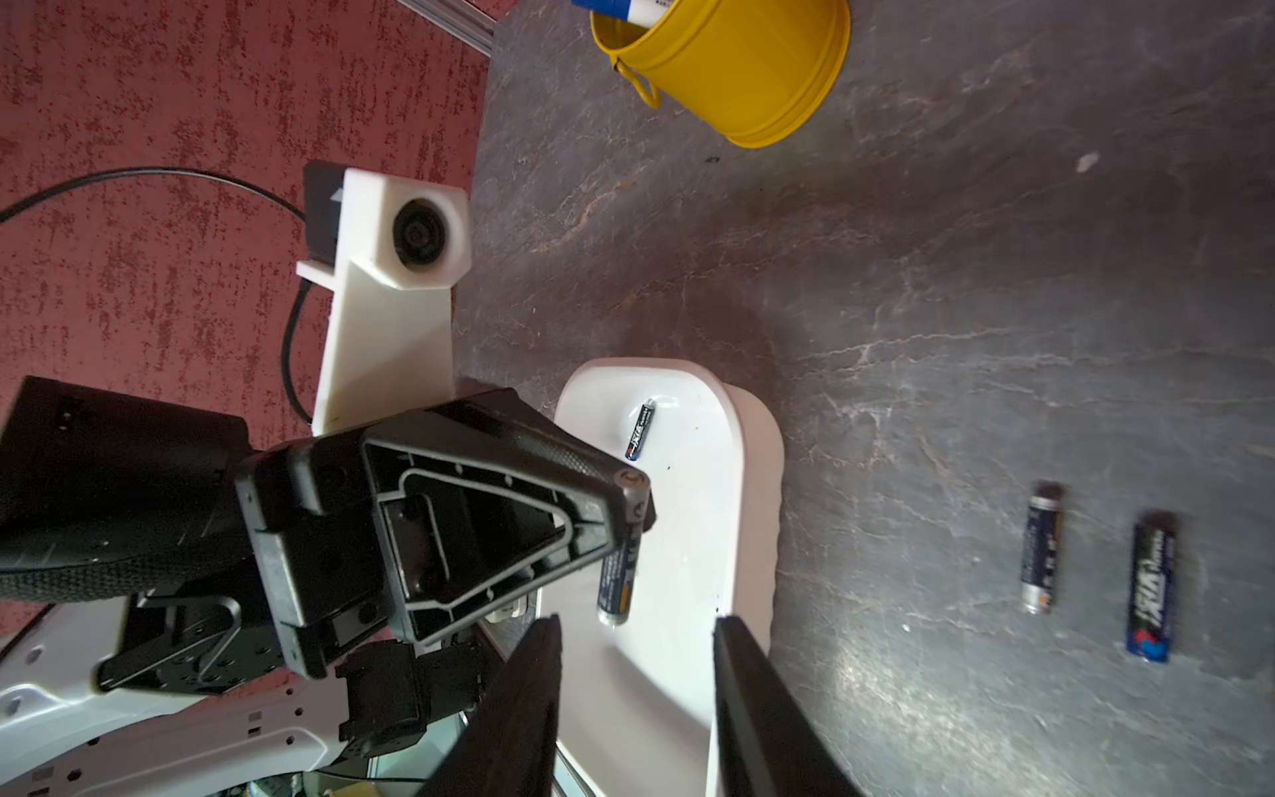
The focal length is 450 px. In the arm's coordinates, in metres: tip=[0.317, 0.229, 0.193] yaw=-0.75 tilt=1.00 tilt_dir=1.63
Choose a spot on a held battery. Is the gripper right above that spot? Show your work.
Held battery: pixel (619, 579)
Where the gripper would land: (915, 549)
Error right in the image ≈ -0.022 m
Error up in the image ≈ 0.006 m (measured parallel to the ground, though from here the point appears below the landing spot)
Image right, in the arm's axes = (cos(yaw), sin(yaw)) = (cos(-0.75), sin(-0.75)) = (0.732, -0.682)
Image up, in the arm's axes = (-sin(yaw), cos(yaw)) = (0.682, 0.732)
Move = error right × image right + error up × image up = -0.022 × (0.732, -0.682) + 0.006 × (0.682, 0.732) = (-0.012, 0.019) m
Target = tip + move = (0.317, 0.229) + (-0.012, 0.019) = (0.305, 0.248) m
Length of the move = √((-0.012)² + 0.019²) = 0.022 m
Lined up (within 0.02 m)? 0.022 ≥ 0.02, so no
